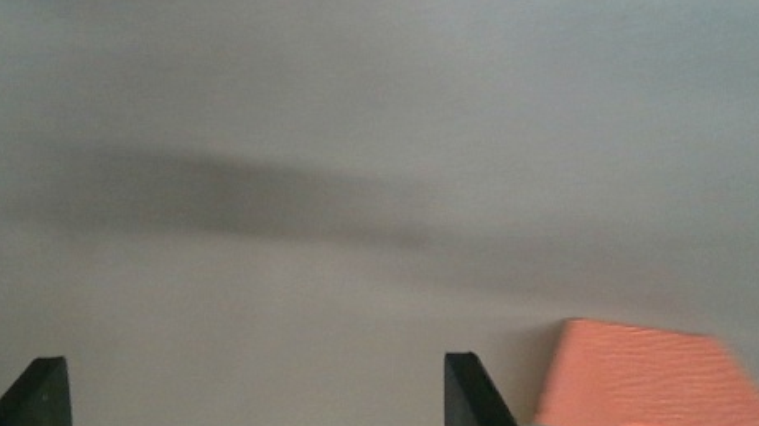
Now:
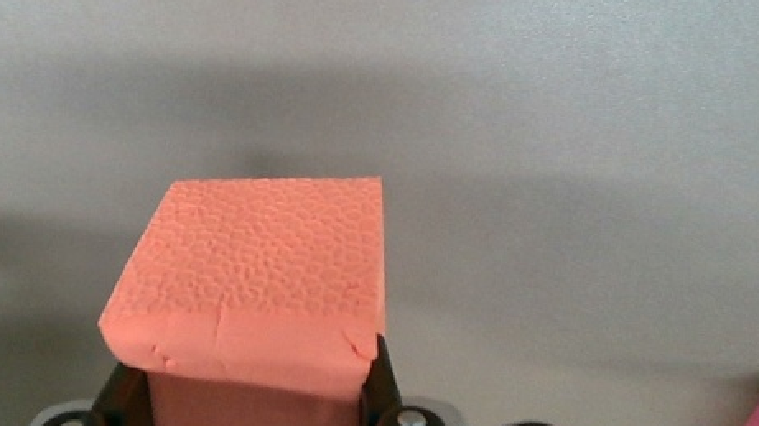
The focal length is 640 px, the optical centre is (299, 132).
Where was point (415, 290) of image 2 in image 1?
[702, 121]
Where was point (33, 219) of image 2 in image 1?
[181, 38]
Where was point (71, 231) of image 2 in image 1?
[238, 53]
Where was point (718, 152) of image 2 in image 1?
out of view
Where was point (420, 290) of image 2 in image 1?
[709, 121]
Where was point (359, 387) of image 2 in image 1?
on the gripper
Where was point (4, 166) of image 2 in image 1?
out of view
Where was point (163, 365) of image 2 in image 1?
moved
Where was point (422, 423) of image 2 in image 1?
on the gripper
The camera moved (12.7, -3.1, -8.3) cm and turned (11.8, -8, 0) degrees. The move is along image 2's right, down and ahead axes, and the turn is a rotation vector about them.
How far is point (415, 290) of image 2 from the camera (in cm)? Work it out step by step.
Match in image 1: (702, 121)
Lens distortion: small
Without the rotation = (702, 121) rotated by (-11.8, 8, 0) degrees = (850, 261)
Disparity in x = 850 - 415 = 435 px
Pixels from centre = 850 - 299 = 551 px
Depth = (focal length * move right - pixels from centre * move ahead) / disparity = (640 * 12.7 - 551 * (-8.3)) / 435 = (8128 - (-4573.3)) / 435 = 12701.3 / 435 = 29.2 cm
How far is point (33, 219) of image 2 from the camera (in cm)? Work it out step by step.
Match in image 1: (181, 38)
Lens distortion: small
Without the rotation = (181, 38) rotated by (-11.8, 8, 0) degrees = (273, 171)
Disparity in x = 273 - 33 = 240 px
Pixels from centre = 273 - 299 = -26 px
Depth = (focal length * move right - pixels from centre * move ahead) / disparity = (640 * 12.7 - (-26) * (-8.3)) / 240 = (8128 - 215.8) / 240 = 7912.2 / 240 = 33.0 cm
